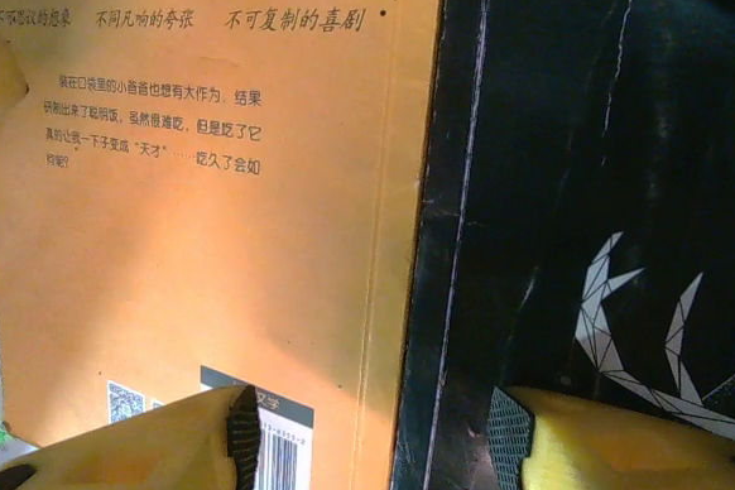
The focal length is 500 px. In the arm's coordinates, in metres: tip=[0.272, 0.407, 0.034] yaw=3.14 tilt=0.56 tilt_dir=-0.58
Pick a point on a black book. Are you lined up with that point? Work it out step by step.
Black book: at (596, 168)
Where the gripper would land: (400, 384)
Offset right in the image ~ 0.035 m
Offset up in the image ~ 0.045 m
Image right, in the arm's axes = (cos(yaw), sin(yaw)) = (cos(3.14), sin(3.14)) = (-1.000, 0.002)
Image up, in the arm's axes = (-sin(yaw), cos(yaw)) = (-0.002, -1.000)
Move = offset right * image right + offset up * image up = 0.035 * (-1.000, 0.002) + 0.045 * (-0.002, -1.000) = (-0.035, -0.045) m
New position = tip + move = (0.272, 0.407) + (-0.035, -0.045) = (0.237, 0.362) m
Distance to move = sqrt((-0.035)**2 + (-0.045)**2) = 0.057 m
Lined up (within 0.02 m)? 0.057 >= 0.02, so no
